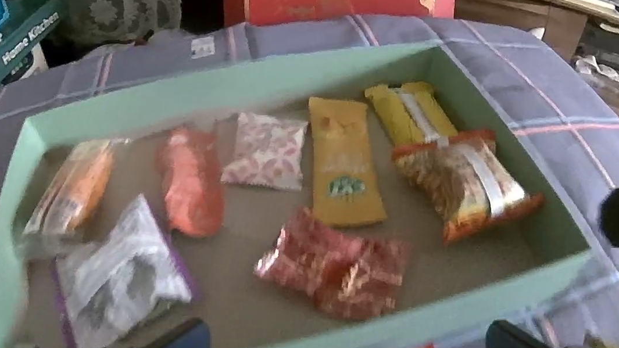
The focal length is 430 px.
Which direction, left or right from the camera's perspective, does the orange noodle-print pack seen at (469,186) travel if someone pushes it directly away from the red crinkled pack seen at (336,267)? Right.
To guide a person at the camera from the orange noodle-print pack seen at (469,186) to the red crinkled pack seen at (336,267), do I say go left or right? Left.
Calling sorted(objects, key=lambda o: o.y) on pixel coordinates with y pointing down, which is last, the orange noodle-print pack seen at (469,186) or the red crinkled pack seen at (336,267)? The red crinkled pack.
